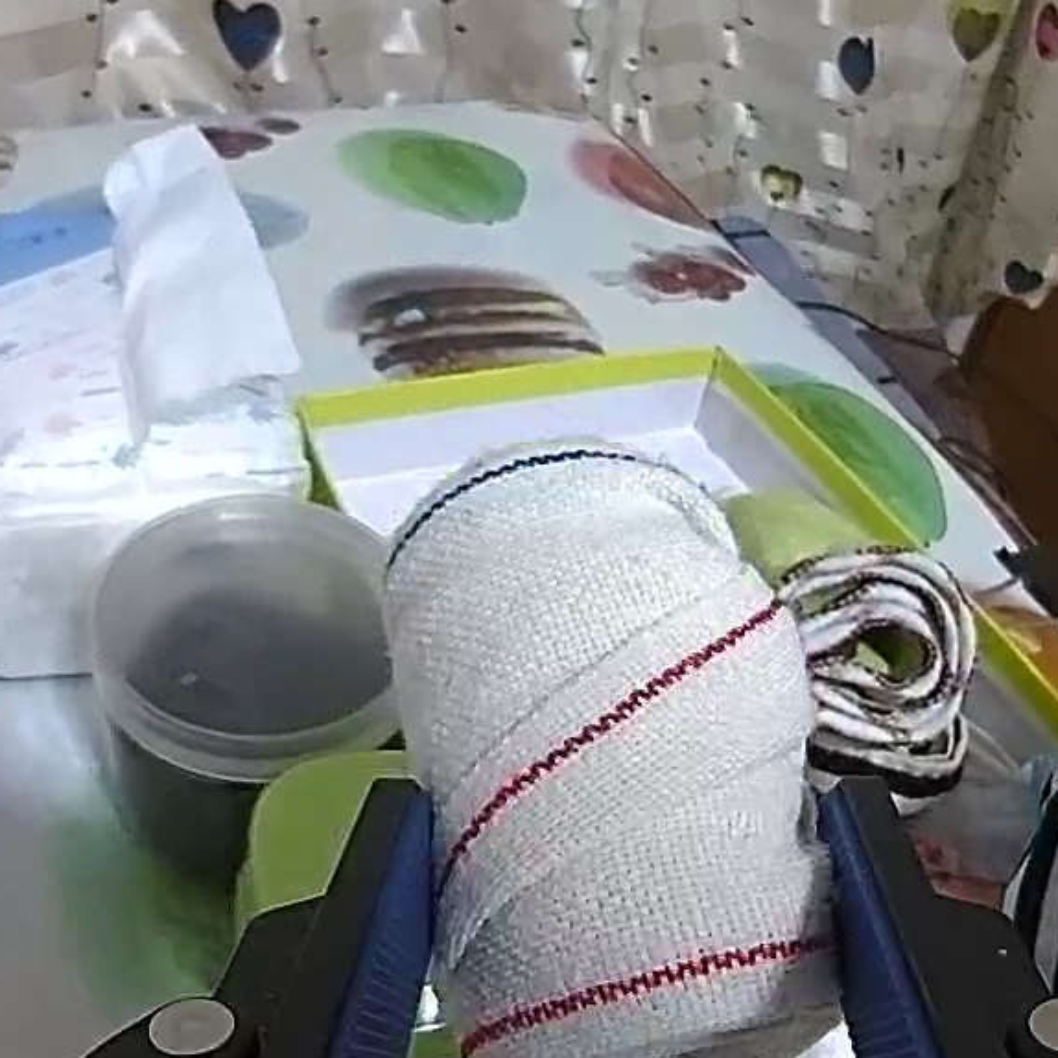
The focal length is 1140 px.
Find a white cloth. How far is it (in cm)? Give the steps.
Location: (598, 673)
Edges: (429, 790), (807, 740)
Span in the image = √((807 - 429)² + (790 - 740)²) = 381 px
Real span ≈ 4.0 cm
Distance = focal length · real span / span in the image = 1140 · 4.0 / 381 = 12.0 cm
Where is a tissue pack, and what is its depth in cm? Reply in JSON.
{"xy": [54, 472], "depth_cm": 22.4}
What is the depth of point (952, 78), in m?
0.908
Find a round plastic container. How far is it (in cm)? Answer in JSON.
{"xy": [238, 640], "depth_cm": 21.2}
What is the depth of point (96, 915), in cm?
21.5
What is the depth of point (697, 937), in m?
0.100
